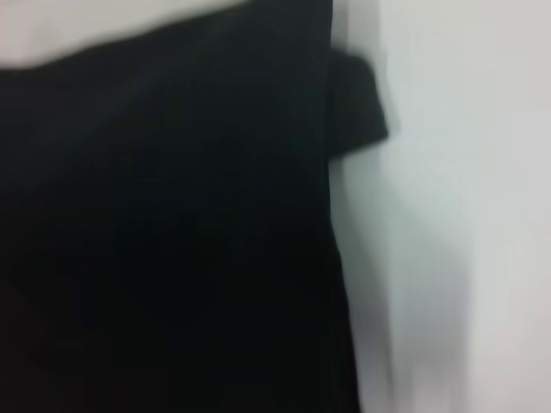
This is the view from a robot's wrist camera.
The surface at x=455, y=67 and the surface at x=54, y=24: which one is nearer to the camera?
the surface at x=455, y=67
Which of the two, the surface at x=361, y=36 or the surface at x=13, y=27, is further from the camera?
the surface at x=13, y=27
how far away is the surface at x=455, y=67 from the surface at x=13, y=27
0.330 metres
